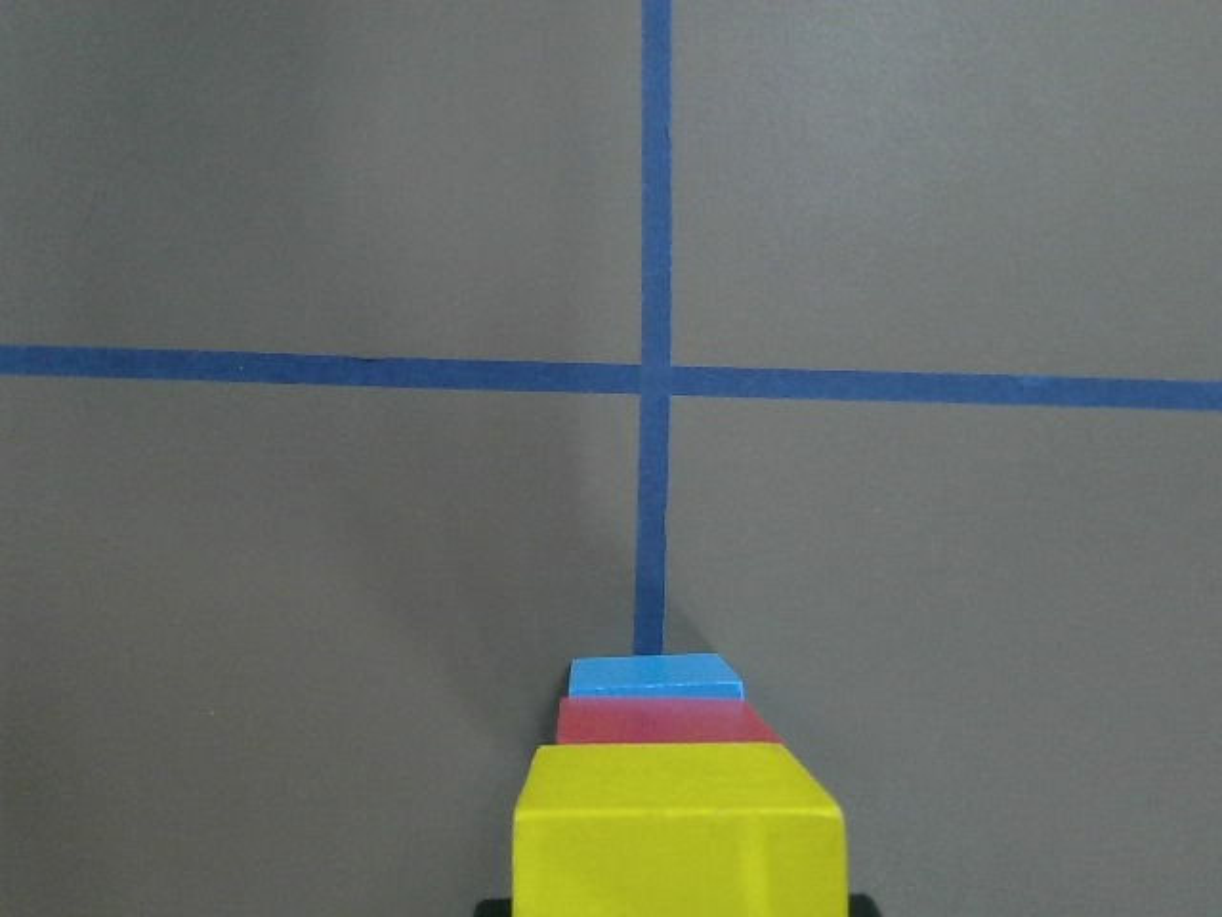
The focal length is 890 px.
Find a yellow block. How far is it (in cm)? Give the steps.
Position in the image: (625, 830)
Opposite edges: (514, 830), (842, 830)
Apparent size = 842 − 514 = 328 px
Actual size ≈ 5.4 cm
Distance = focal length × actual size / apparent size = 890 × 5.4 / 328 = 14.7 cm
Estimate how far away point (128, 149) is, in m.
0.296
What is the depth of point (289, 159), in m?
0.297
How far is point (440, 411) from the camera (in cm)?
29.4
